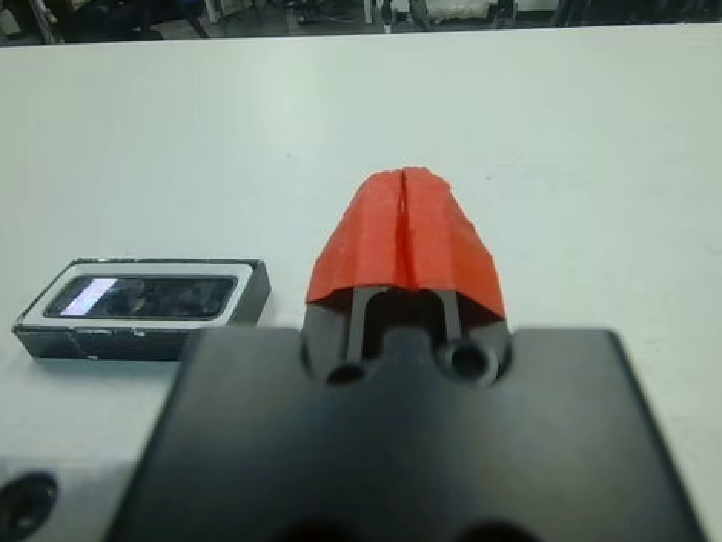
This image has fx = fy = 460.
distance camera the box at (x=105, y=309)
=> Roughly 8.4 inches.
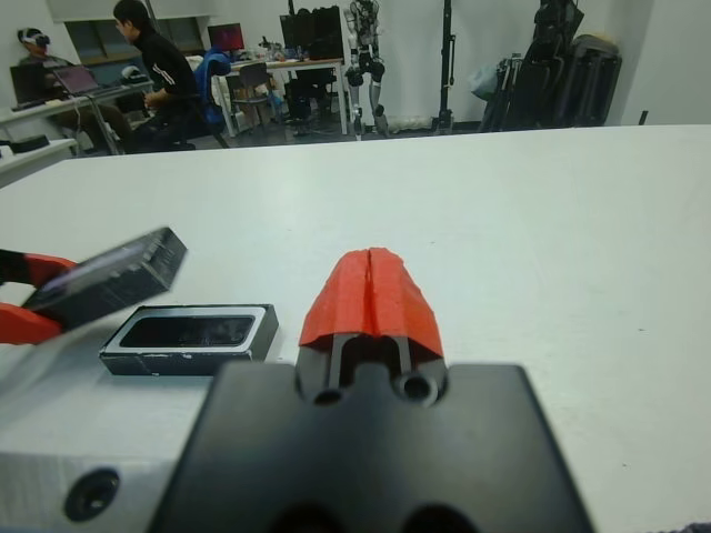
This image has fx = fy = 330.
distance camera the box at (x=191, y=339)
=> Roughly 8.6 inches.
